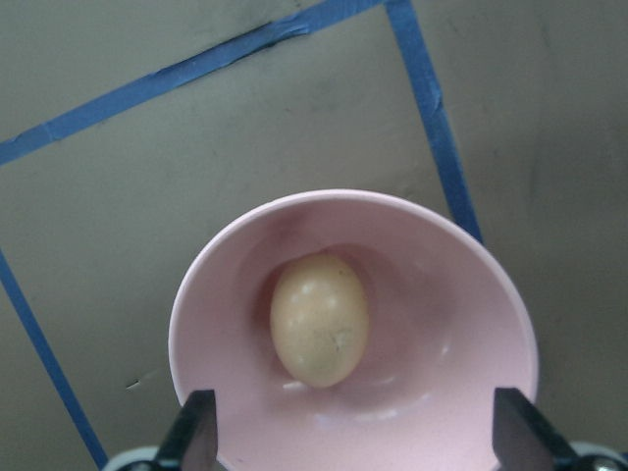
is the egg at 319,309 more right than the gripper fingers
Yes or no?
No
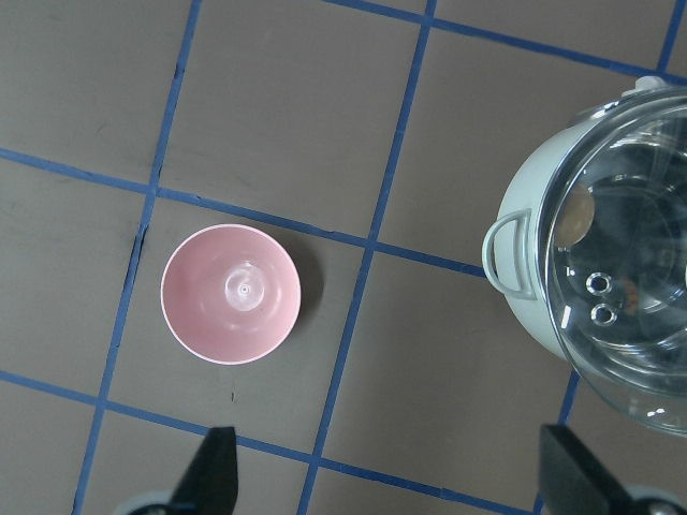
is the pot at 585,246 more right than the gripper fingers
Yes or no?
Yes
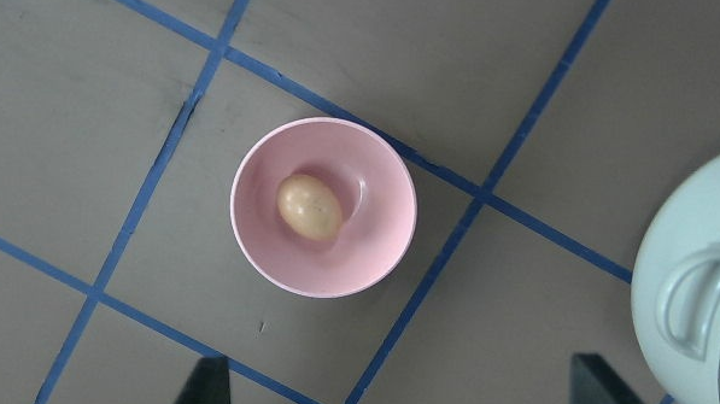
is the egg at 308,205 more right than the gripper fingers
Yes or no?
No
